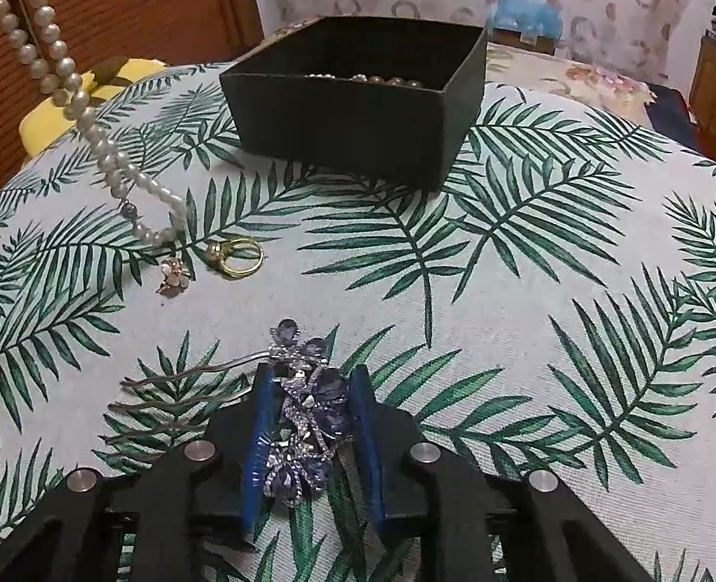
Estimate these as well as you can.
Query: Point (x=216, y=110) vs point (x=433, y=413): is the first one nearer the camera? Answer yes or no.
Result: No
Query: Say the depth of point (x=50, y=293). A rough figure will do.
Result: I'd say 0.17 meters.
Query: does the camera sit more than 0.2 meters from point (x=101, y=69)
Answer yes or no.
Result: Yes
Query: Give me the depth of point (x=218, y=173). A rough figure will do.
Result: Estimated at 0.22 meters.
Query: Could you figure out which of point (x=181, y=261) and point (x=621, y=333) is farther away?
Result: Point (x=181, y=261) is more distant.
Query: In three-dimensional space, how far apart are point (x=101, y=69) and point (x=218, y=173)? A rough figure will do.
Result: Just about 0.62 meters.
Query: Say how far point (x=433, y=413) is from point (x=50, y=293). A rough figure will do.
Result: Estimated: 0.21 meters.
